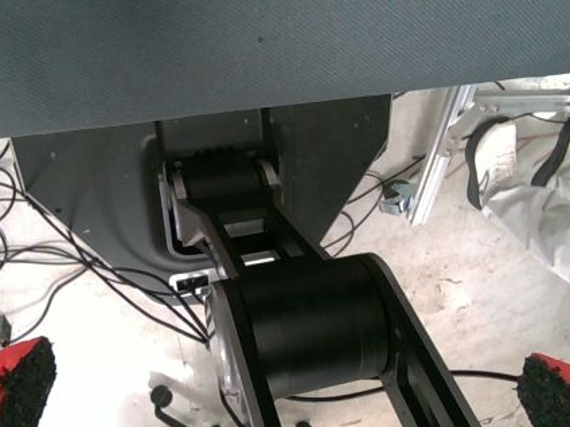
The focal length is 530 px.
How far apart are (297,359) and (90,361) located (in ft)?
3.87

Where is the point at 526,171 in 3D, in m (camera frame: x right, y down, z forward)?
(0.655, -0.113, 1.487)

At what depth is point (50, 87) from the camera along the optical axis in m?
0.15

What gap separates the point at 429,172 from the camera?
1266 mm

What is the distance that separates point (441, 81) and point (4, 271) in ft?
4.10

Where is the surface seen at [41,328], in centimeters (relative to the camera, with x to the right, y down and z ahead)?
(-64.6, 30.4, 131.9)

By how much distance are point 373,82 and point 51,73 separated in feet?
0.35

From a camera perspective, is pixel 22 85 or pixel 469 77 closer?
pixel 22 85

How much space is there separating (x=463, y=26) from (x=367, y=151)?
75.0cm

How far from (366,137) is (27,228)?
78.1 centimetres

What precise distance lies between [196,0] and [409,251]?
1.50 m

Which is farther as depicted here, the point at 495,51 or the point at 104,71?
the point at 495,51

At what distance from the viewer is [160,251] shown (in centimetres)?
91.3

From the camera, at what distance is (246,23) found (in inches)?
6.38

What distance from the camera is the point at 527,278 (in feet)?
6.09

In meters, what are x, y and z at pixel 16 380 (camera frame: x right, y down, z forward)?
(-0.042, 0.026, 0.077)

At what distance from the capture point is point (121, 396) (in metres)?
1.57

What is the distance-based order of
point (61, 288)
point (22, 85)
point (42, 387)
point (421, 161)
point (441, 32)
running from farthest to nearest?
point (421, 161) > point (61, 288) > point (441, 32) > point (22, 85) > point (42, 387)

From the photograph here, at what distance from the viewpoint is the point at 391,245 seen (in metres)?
1.56

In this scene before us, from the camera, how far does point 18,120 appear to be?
0.15 metres

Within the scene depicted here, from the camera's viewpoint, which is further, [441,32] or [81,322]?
[81,322]

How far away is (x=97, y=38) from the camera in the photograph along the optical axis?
0.491ft

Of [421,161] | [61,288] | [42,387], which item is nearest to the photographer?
[42,387]
